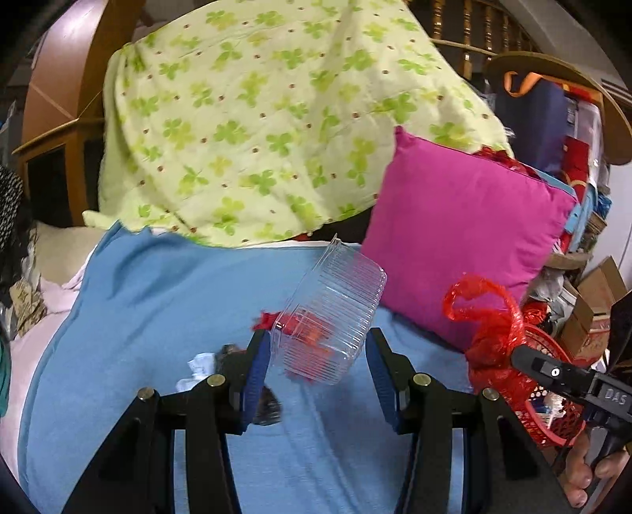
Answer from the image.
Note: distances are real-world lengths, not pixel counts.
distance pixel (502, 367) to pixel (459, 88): 776 mm
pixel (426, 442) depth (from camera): 50 mm
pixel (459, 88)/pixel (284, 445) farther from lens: pixel (459, 88)
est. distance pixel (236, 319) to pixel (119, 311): 265 mm
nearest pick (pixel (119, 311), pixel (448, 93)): pixel (119, 311)
